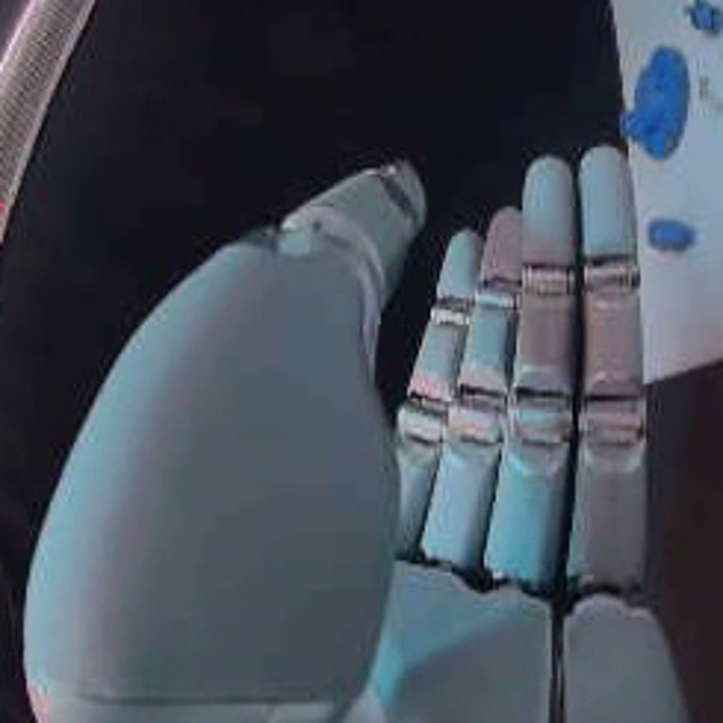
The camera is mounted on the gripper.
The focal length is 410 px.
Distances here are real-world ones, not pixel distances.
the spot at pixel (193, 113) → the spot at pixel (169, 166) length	11.0 cm
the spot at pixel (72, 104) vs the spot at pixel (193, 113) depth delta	12.0 cm
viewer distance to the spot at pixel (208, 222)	70.9 cm
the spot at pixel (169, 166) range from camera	75.2 cm
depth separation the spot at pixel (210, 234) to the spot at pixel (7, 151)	16.0 cm
